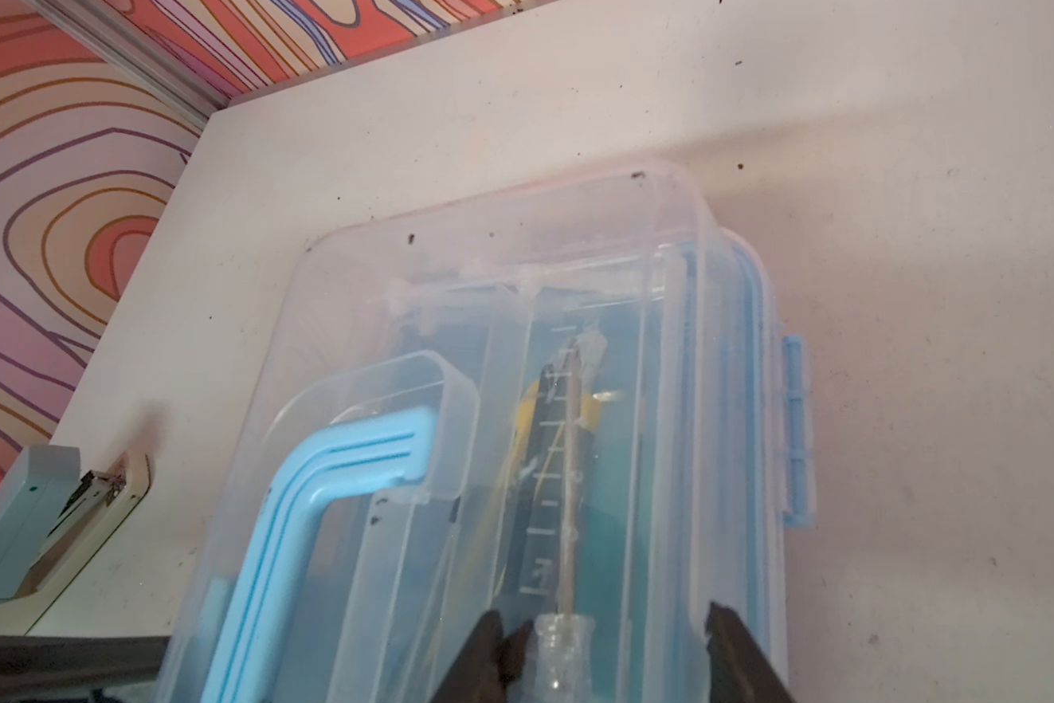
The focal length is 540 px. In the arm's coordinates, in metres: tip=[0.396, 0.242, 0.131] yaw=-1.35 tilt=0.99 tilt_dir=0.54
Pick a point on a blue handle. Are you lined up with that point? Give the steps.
Blue handle: at (346, 464)
Where the gripper would land, going straight down: (739, 622)
Gap right in the image ≈ -0.065 m
Gap up in the image ≈ 0.035 m
Image right, in the arm's axes = (cos(yaw), sin(yaw)) = (cos(-1.35), sin(-1.35)) = (0.219, -0.976)
Image up, in the arm's axes = (-sin(yaw), cos(yaw)) = (0.976, 0.219)
Move = gap right * image right + gap up * image up = -0.065 * (0.219, -0.976) + 0.035 * (0.976, 0.219) = (0.020, 0.071) m
Goal = tip + move = (0.396, 0.242) + (0.020, 0.071) = (0.416, 0.313) m
Distance to move = sqrt(0.020^2 + 0.071^2) = 0.074 m
Lined up (within 0.02 m)? 0.074 >= 0.02, so no
